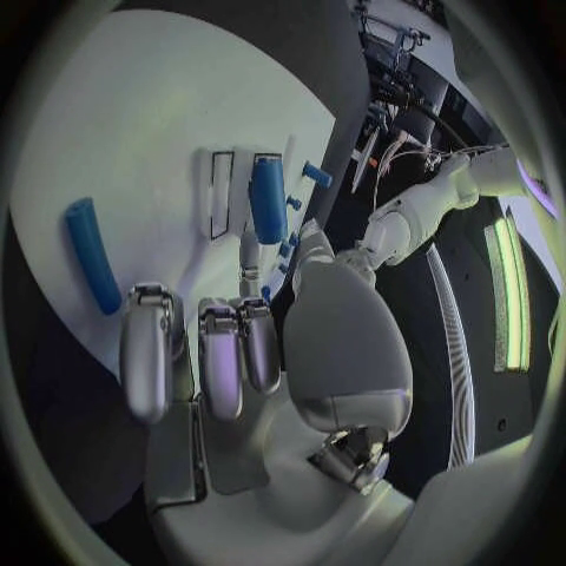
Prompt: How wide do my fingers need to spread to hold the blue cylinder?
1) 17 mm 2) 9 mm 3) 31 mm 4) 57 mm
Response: 3

